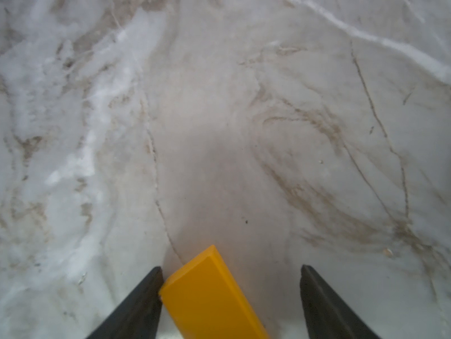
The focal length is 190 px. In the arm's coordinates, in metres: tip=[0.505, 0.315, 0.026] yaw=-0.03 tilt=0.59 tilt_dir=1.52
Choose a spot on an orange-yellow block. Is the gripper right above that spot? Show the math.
Orange-yellow block: pixel (204, 300)
Where the gripper would land: (234, 274)
Gap right in the image ≈ -0.013 m
Gap up in the image ≈ -0.003 m
Image right, in the arm's axes = (cos(yaw), sin(yaw)) = (cos(-0.03), sin(-0.03)) = (1.000, -0.030)
Image up, in the arm's axes = (-sin(yaw), cos(yaw)) = (0.030, 1.000)
Move = gap right × image right + gap up × image up = -0.013 × (1.000, -0.030) + (-0.003) × (0.030, 1.000) = (-0.013, -0.003) m
Goal = tip + move = (0.505, 0.315) + (-0.013, -0.003) = (0.492, 0.312) m
Length of the move = √((-0.013)² + (-0.003)²) = 0.013 m
Lined up (within 0.02 m)? 0.013 < 0.02, so yes
